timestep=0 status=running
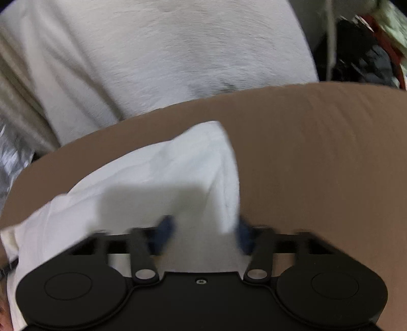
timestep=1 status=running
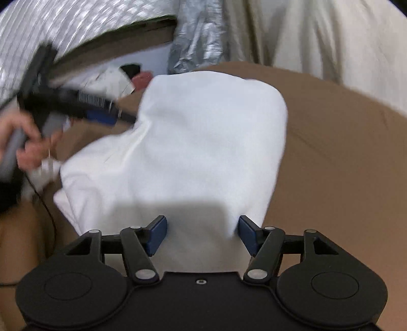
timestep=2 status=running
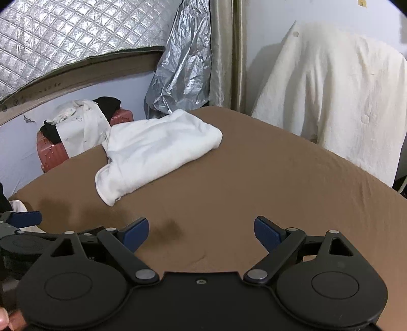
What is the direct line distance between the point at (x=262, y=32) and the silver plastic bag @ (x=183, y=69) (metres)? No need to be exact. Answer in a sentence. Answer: The Euclidean distance from the point at (x=262, y=32) to the silver plastic bag @ (x=183, y=69) measures 0.66 metres.
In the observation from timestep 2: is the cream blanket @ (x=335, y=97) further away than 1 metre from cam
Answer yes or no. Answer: no
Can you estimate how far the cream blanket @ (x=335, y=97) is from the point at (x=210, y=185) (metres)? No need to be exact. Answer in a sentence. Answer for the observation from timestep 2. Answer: The actual distance between the point at (x=210, y=185) and the cream blanket @ (x=335, y=97) is close to 0.70 metres.
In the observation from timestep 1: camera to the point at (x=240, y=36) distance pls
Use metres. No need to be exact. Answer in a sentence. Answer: The camera's distance to the point at (x=240, y=36) comes out to 1.01 metres.
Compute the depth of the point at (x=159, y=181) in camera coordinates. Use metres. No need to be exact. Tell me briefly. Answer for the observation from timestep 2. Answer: The point at (x=159, y=181) sits 0.47 metres from the camera.
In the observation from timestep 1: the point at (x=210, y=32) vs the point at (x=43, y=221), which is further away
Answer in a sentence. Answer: Of the pair the point at (x=210, y=32) and the point at (x=43, y=221), the one farther out is the point at (x=210, y=32).
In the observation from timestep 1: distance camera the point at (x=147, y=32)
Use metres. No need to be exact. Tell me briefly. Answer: The depth of the point at (x=147, y=32) is 0.86 metres.
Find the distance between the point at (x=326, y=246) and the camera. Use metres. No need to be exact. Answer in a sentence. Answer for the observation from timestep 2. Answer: The distance between the lens and the point at (x=326, y=246) is 0.07 metres.
